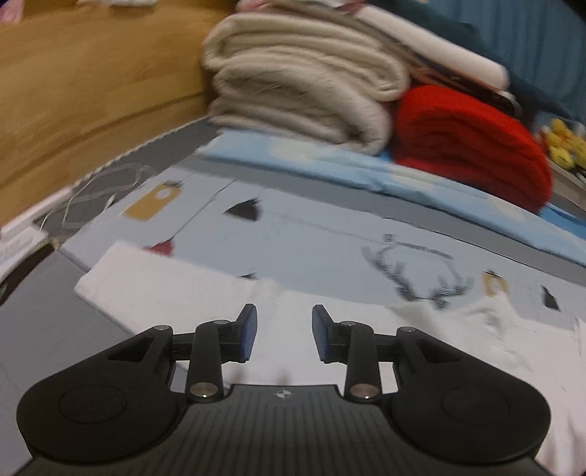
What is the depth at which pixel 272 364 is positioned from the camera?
254 mm

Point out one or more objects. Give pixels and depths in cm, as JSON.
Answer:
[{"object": "white shirt", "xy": [205, 293], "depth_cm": 31.4}]

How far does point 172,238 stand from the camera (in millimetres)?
383

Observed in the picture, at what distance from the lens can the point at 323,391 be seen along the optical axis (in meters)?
0.061

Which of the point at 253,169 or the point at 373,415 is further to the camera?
the point at 253,169

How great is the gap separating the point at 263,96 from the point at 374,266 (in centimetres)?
58.4

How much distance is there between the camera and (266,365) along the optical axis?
0.829ft

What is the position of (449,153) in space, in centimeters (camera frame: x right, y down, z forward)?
(44.9, -25.1, 62.5)

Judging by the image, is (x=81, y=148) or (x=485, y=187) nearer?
(x=81, y=148)

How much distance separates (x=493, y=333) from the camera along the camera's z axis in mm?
288

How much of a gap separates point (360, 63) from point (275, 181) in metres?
0.432

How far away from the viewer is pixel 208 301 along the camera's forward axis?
305 mm

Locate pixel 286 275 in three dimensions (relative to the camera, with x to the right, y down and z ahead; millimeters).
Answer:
(1, 39, 351)

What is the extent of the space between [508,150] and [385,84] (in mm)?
389

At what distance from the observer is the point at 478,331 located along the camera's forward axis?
0.292 m

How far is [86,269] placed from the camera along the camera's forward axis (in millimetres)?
313

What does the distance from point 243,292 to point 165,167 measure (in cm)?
40.2

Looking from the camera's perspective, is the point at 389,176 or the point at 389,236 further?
the point at 389,176
